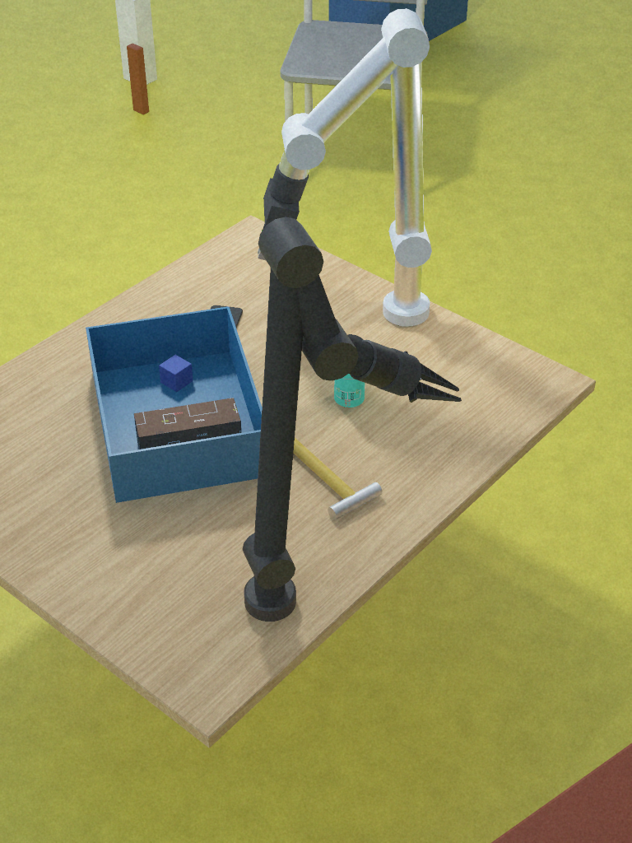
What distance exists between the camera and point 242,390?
103.25 inches

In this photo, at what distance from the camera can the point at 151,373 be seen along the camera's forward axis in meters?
2.68

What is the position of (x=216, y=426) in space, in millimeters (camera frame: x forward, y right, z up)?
(2446, -192, -9)

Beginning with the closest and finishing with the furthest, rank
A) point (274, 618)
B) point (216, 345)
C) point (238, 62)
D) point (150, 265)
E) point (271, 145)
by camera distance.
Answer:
point (274, 618) → point (216, 345) → point (150, 265) → point (271, 145) → point (238, 62)

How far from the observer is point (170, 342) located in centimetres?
267.5

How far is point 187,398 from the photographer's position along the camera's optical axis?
2616 mm

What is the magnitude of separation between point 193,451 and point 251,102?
280.5 cm

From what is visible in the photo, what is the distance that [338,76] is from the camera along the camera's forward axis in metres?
4.01

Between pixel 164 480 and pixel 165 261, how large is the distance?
1.79 m

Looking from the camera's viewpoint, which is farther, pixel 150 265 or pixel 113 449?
pixel 150 265

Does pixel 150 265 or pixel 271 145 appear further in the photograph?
pixel 271 145

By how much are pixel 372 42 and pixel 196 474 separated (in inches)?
90.24

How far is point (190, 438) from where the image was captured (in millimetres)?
2450

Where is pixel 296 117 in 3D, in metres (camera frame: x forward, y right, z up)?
(2.503, -0.038, 0.601)

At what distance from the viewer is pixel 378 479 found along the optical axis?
2439mm

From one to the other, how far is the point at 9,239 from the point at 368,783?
7.587 ft

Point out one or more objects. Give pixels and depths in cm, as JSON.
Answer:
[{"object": "block", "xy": [175, 373], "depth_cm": 260.0}, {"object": "box", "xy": [187, 423], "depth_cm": 244.7}]

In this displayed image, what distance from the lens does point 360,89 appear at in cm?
242.3
